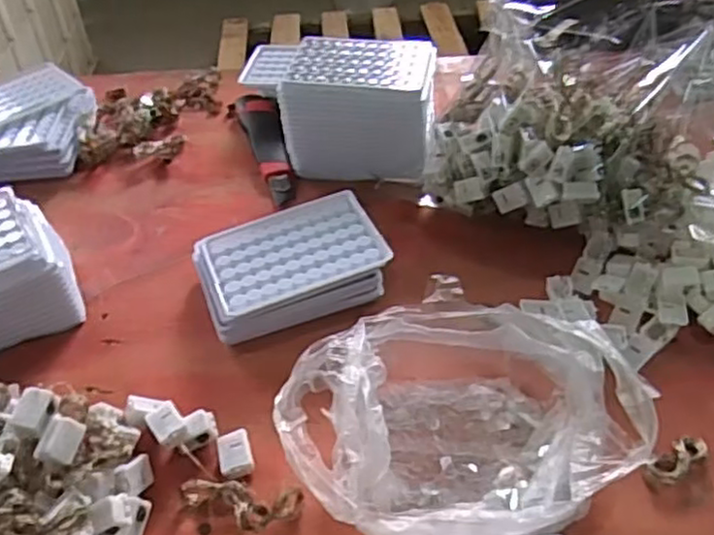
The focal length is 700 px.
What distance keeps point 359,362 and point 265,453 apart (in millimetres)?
90

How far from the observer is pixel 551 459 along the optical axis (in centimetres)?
41.7

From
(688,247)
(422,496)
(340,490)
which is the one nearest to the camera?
(340,490)

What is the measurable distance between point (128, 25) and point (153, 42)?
0.110 metres

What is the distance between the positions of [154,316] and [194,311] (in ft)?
0.102

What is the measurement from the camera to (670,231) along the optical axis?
55.0 cm

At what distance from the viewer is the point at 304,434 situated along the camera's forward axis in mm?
416

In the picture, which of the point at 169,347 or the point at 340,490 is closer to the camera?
the point at 340,490

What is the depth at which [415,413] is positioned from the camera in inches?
18.44

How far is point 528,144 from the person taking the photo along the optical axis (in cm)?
54.2

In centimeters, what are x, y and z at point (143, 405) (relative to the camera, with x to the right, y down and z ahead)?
(-14.0, 9.1, 45.6)

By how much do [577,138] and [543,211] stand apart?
0.064m

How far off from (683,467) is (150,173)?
0.521 meters

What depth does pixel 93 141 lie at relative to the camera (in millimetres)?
698

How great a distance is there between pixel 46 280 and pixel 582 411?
15.03 inches

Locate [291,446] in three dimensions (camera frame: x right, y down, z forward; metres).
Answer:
(-0.038, 0.105, 0.408)

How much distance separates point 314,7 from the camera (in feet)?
7.075

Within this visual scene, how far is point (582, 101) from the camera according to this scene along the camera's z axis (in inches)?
20.85

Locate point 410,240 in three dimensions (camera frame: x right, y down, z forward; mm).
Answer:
(46, -23, 588)

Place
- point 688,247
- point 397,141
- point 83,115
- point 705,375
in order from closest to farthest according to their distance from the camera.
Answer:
point 705,375
point 688,247
point 397,141
point 83,115

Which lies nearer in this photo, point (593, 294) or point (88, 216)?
point (593, 294)

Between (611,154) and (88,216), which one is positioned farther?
(88,216)

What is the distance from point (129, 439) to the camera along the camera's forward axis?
1.427 feet
